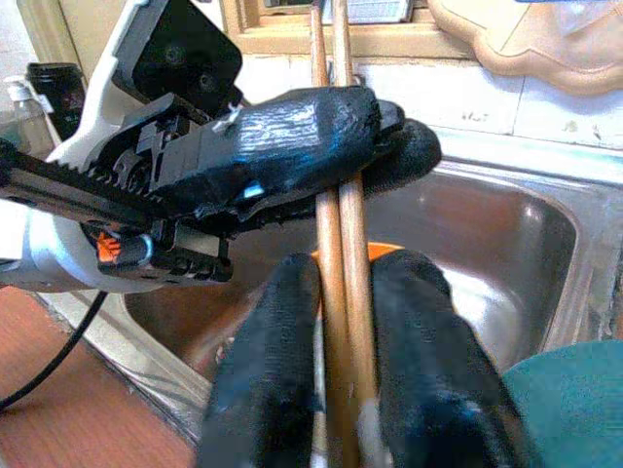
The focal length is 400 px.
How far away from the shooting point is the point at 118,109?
15.8 cm

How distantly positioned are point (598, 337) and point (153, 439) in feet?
0.92

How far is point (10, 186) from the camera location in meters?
0.09

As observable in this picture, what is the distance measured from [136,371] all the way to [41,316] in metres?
0.14

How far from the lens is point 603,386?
195 millimetres

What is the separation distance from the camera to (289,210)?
0.12m

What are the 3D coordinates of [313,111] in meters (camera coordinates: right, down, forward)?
(0.001, -0.028, 0.091)

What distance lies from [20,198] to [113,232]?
0.093ft

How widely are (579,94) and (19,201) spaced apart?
1.665ft

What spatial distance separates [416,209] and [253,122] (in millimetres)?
438

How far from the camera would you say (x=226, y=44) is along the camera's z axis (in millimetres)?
169

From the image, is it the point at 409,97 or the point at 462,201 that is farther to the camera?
the point at 409,97

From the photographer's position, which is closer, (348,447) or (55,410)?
(348,447)

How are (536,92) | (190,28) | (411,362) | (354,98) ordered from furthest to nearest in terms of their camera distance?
(536,92) > (190,28) > (354,98) > (411,362)

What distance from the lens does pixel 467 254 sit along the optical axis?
1.572 ft

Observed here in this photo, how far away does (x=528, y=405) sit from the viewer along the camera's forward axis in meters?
0.19

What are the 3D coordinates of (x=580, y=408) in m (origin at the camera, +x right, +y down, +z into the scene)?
(0.131, 0.085, 0.189)

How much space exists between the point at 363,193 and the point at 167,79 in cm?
10.2

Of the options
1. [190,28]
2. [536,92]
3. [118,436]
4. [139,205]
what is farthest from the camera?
[536,92]

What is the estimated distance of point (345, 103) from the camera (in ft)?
0.29

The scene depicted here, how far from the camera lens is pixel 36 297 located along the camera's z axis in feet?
1.16

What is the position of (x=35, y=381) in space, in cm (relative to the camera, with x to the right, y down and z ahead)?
(-18.5, 10.1, 26.4)

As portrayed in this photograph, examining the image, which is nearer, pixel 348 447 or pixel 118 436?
pixel 348 447
